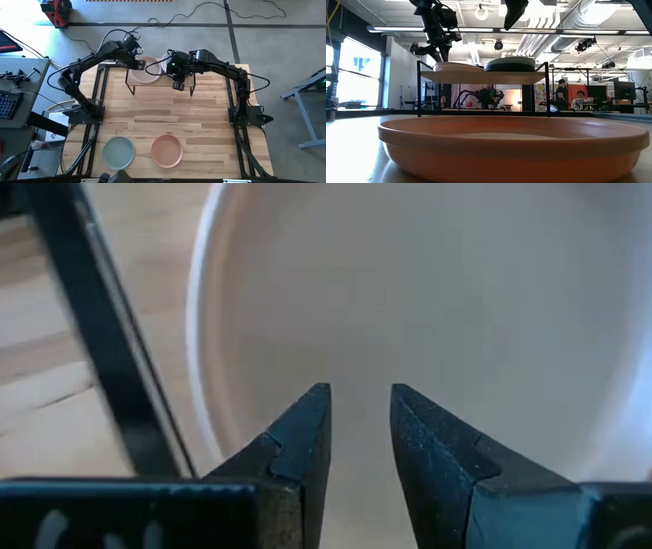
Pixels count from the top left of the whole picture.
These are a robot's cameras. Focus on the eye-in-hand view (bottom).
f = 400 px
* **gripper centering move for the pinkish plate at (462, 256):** Right by 0.04 metres, then up by 0.03 metres
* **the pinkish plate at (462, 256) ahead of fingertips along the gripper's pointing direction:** 0.06 metres
